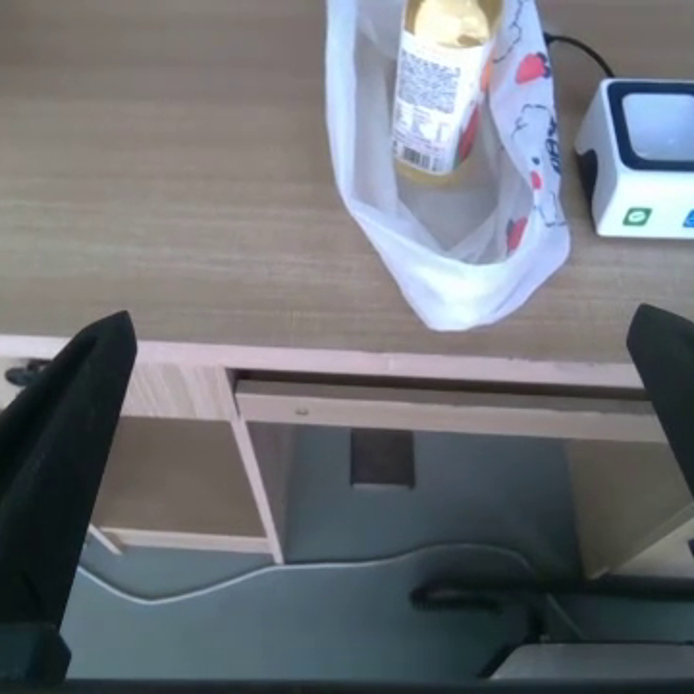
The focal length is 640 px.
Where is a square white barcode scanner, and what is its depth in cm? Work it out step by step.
Location: (667, 155)
Edges: (661, 81), (661, 238)
Size in the image = 238 - 81 = 157 px
True size ~ 12.6 cm
Distance = focal length * true size / size in the image = 640 * 12.6 / 157 = 51.4 cm
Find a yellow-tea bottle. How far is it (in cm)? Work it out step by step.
Location: (436, 78)
Edges: (397, 83), (485, 94)
Size in the image = sqrt((485 - 397)**2 + (94 - 83)**2) = 89 px
True size ~ 6.6 cm
Distance = focal length * true size / size in the image = 640 * 6.6 / 89 = 47.5 cm
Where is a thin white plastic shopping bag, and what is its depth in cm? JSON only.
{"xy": [475, 270], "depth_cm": 37.9}
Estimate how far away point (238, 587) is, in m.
1.081
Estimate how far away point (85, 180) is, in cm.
54.6
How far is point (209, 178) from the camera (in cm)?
54.7
